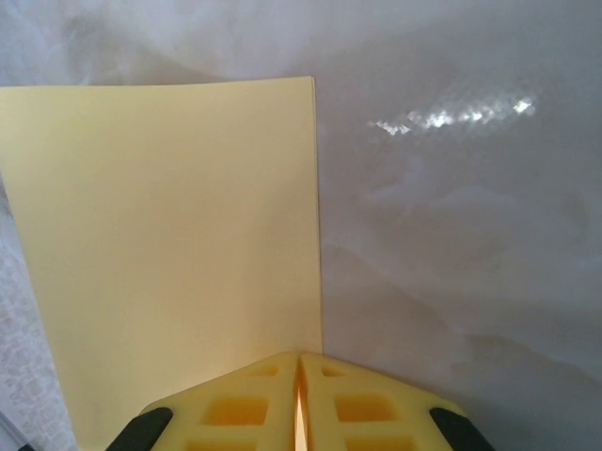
Q1. Work out how far pixel x=205, y=208 is from the camera's viewpoint. Don't use digits.
A1. eighty-nine millimetres

Q2. Pixel x=205, y=208 and pixel x=57, y=401: distance? Don't use digits.
A2. two hundred seventy-one millimetres

Q3. When you look at this photo, can you tell me which of the two, pixel x=356, y=212 or pixel x=31, y=408, is positioned farther away from the camera that took it?
A3. pixel x=31, y=408

Q4. Any idea how far pixel x=215, y=192 is from pixel x=356, y=212? Don't use digits.
A4. thirty-four millimetres

Q5. Of pixel x=215, y=192 and pixel x=57, y=401, is the latter farther from the camera? (yes/no)
A5. yes

Q6. Quick one: depth of pixel x=361, y=396? Don't use digits.
A6. seventy millimetres

Q7. is pixel x=573, y=272 further away than 23 millimetres from cam
(yes/no)
A7. yes

